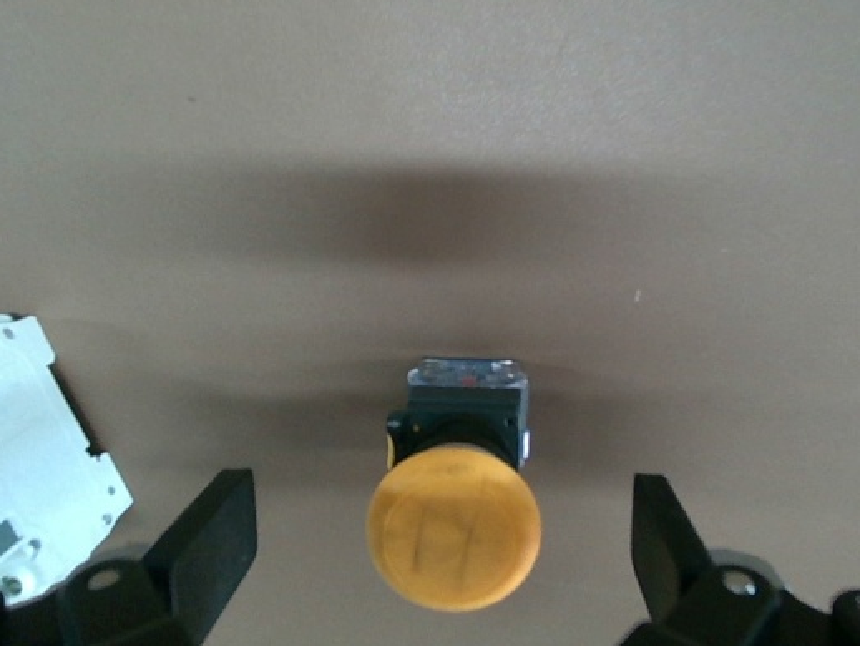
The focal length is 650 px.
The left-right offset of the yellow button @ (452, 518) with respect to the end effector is 0.2 centimetres to the right.
